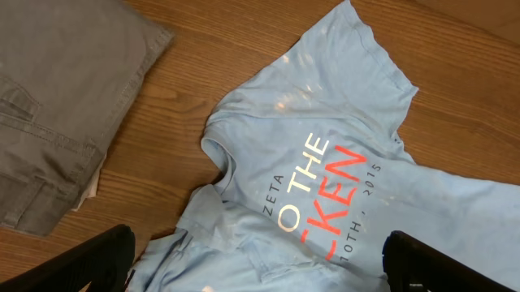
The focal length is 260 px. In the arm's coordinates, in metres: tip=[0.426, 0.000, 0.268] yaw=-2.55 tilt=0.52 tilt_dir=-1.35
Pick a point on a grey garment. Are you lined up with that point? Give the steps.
Grey garment: at (82, 47)
Going straight down, the gripper lands at: (219, 175)
Offset right in the image ≈ -0.145 m
Offset up in the image ≈ 0.139 m
Image right, in the arm's axes = (cos(yaw), sin(yaw)) = (cos(-2.55), sin(-2.55)) = (-0.830, -0.558)
Image up, in the arm's axes = (-sin(yaw), cos(yaw)) = (0.558, -0.830)
Move = offset right * image right + offset up * image up = -0.145 * (-0.830, -0.558) + 0.139 * (0.558, -0.830) = (0.198, -0.034) m
New position = tip + move = (0.426, 0.000) + (0.198, -0.034) = (0.624, -0.034) m
Length of the move = sqrt(0.198^2 + (-0.034)^2) = 0.201 m
Lined up (within 0.02 m)? 0.201 >= 0.02, so no
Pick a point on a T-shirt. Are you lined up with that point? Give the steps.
T-shirt: at (302, 143)
Going straight down, the gripper lands at: (219, 175)
Offset right in the image ≈ 0.118 m
Offset up in the image ≈ 0.047 m
Image right, in the arm's axes = (cos(yaw), sin(yaw)) = (cos(-2.55), sin(-2.55)) = (-0.830, -0.558)
Image up, in the arm's axes = (-sin(yaw), cos(yaw)) = (0.558, -0.830)
Move = offset right * image right + offset up * image up = 0.118 * (-0.830, -0.558) + 0.047 * (0.558, -0.830) = (-0.072, -0.105) m
New position = tip + move = (0.426, 0.000) + (-0.072, -0.105) = (0.354, -0.105) m
Length of the move = sqrt((-0.072)^2 + (-0.105)^2) = 0.127 m
Lined up (within 0.02 m)? 0.127 >= 0.02, so no
